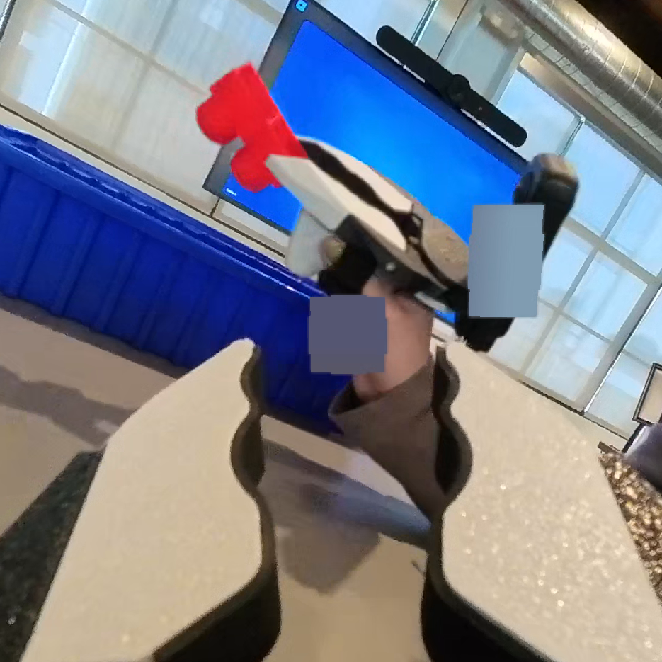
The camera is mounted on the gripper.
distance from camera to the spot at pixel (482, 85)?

Approximately 421.6 centimeters.

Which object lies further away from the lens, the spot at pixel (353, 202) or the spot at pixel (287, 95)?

The spot at pixel (287, 95).

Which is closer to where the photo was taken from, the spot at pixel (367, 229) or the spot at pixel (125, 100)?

The spot at pixel (367, 229).

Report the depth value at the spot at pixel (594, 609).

Approximately 6.5 centimeters.

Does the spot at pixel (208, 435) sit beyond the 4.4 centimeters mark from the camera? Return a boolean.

True

